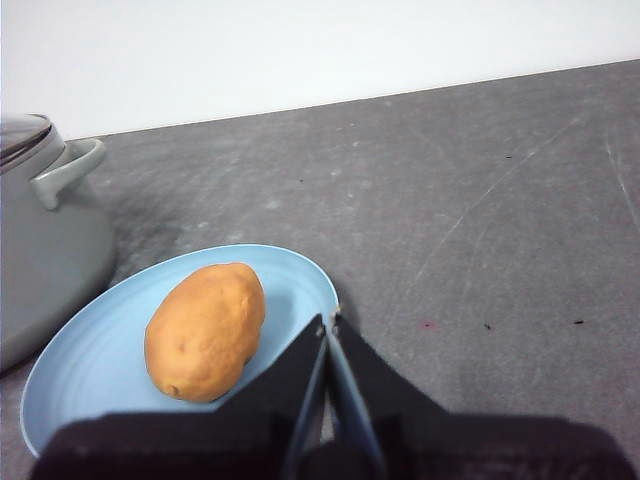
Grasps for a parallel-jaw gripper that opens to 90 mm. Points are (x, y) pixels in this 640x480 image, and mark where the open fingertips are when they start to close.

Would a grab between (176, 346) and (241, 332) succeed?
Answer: No

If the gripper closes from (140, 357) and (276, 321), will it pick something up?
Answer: Yes

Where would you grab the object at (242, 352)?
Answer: [[139, 372], [277, 303]]

